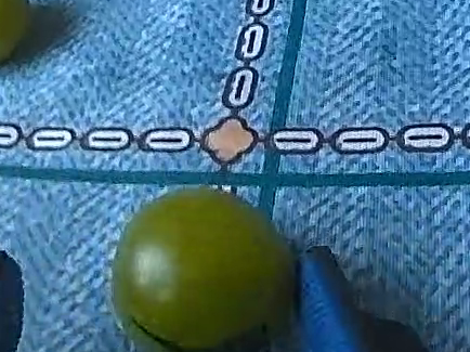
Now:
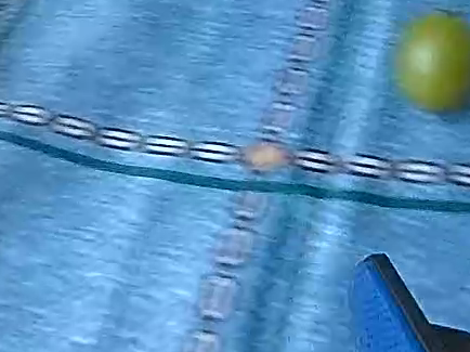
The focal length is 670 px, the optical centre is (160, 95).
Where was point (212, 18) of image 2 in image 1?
out of view
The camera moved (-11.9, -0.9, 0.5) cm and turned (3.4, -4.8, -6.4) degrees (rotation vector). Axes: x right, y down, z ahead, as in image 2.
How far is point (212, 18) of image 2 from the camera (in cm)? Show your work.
Match in image 1: out of view, so can't triangulate
Depth ~ 24.7 cm
